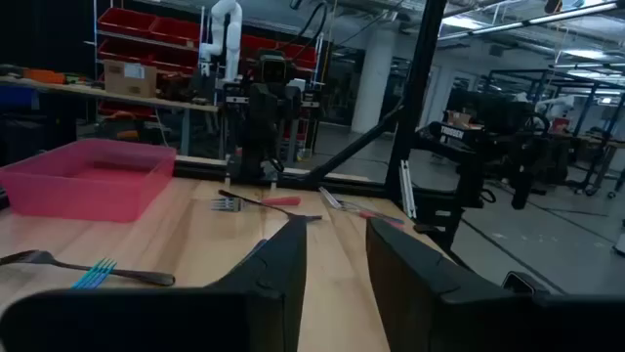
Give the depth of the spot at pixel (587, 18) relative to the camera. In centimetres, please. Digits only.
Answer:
426.3
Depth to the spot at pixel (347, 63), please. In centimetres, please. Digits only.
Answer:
482.6
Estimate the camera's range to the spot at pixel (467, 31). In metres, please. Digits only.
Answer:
4.480
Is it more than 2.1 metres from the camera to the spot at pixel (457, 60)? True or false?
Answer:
True
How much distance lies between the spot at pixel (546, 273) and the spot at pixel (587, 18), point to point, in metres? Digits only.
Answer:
3.918
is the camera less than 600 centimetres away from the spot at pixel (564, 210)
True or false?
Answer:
True
